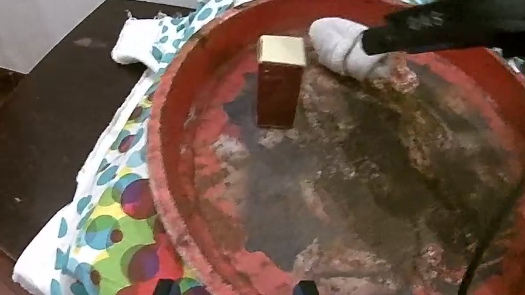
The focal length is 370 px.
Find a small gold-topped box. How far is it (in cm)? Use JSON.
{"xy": [278, 83], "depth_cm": 22.8}
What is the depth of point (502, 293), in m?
0.197
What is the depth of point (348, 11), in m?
0.313
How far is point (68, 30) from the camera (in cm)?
78.4
